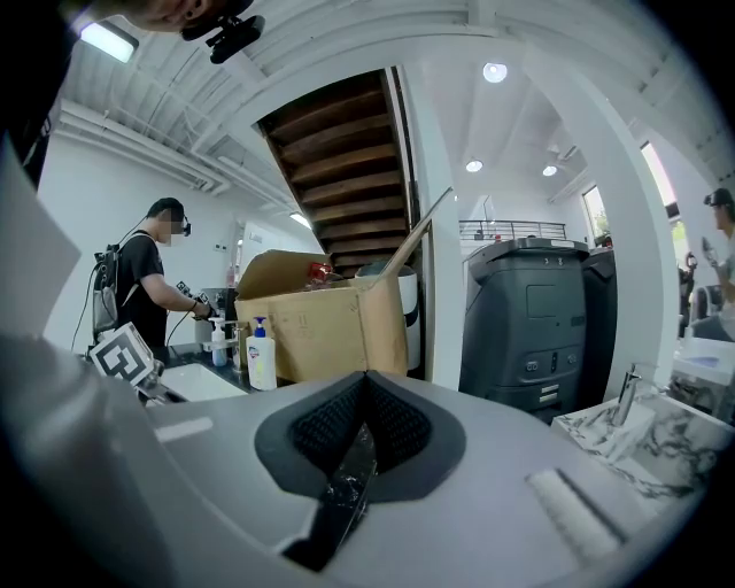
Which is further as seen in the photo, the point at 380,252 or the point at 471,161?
the point at 471,161

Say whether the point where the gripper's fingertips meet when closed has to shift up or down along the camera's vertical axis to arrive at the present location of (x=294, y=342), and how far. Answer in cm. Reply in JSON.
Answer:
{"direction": "down", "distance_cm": 9.2}

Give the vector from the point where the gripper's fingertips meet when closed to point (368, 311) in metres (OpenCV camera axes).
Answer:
(0.005, -0.003, 0.264)

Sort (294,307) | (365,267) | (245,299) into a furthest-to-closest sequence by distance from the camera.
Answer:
(365,267)
(245,299)
(294,307)

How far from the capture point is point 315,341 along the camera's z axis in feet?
1.34

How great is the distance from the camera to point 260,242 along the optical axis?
2.69 meters

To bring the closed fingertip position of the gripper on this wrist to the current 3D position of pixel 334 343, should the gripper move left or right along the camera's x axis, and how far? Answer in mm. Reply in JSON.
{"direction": "left", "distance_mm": 73}

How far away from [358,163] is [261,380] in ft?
5.90

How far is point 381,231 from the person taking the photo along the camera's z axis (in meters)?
2.05

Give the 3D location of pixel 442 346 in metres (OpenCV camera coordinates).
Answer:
(0.244, 0.190, 0.532)

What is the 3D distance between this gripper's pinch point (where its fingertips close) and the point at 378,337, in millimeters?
316

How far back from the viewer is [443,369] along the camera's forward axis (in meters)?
0.53

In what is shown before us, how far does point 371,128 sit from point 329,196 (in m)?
0.84

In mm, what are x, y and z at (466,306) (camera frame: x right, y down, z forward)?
(488, 86, 796)

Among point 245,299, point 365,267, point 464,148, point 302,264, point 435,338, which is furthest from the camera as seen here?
point 464,148

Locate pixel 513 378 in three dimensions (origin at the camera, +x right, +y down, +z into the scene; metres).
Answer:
(0.559, 0.346, 0.509)

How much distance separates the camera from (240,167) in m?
1.52

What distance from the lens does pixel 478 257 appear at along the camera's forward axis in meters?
0.70

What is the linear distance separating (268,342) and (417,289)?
1.16 m

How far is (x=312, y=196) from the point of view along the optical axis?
70.79 inches

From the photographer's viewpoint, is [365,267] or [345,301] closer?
[345,301]

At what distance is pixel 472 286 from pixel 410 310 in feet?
1.92

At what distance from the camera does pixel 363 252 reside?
2.43 meters

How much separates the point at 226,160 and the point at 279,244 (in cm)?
191.0

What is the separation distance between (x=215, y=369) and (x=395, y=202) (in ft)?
6.43

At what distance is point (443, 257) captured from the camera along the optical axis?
55.3 cm

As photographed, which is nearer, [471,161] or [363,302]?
[363,302]
